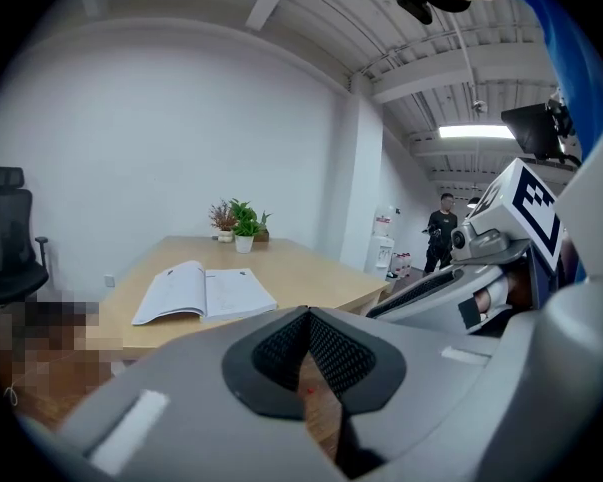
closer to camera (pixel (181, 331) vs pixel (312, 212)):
pixel (181, 331)
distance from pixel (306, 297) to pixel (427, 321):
41 cm
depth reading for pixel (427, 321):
8 cm
